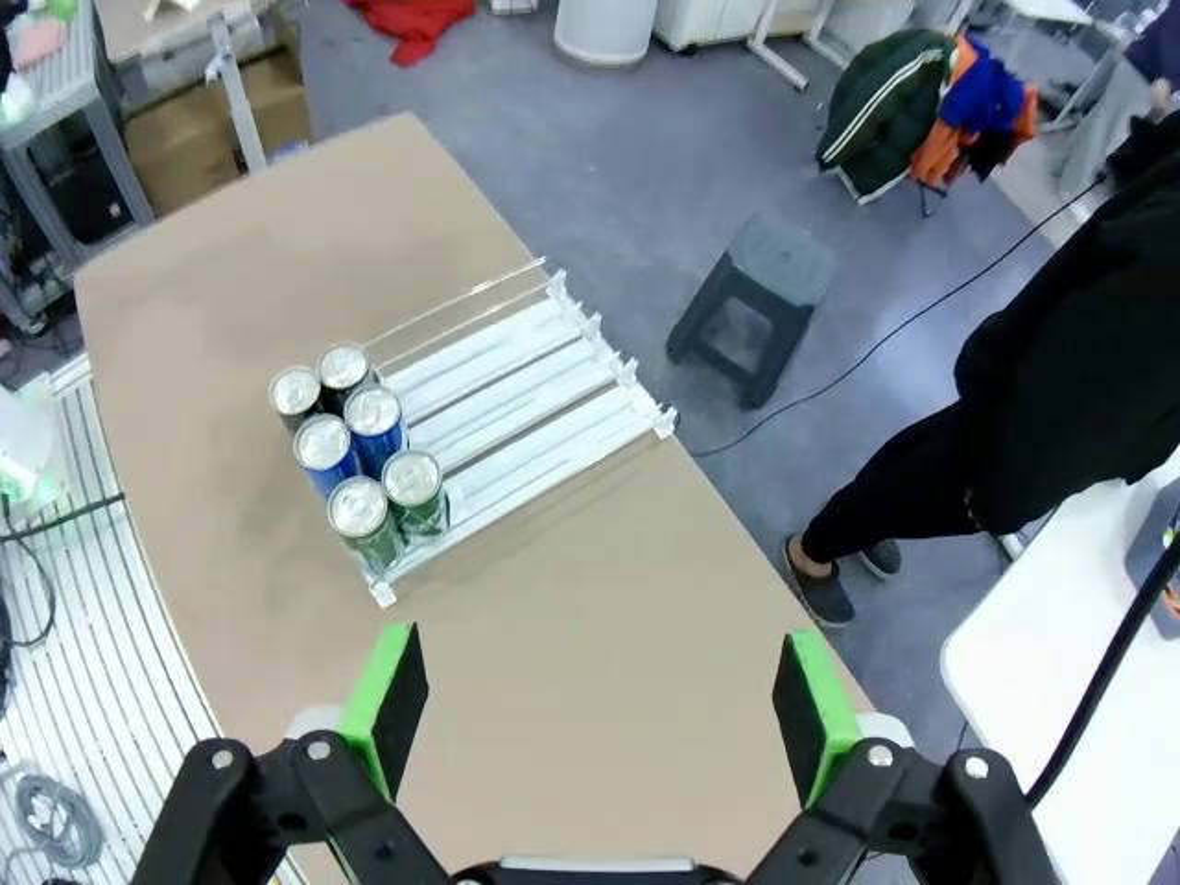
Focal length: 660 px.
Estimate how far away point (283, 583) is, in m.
0.641
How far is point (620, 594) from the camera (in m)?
0.682
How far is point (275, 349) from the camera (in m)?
0.748
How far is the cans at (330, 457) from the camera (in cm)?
59.5
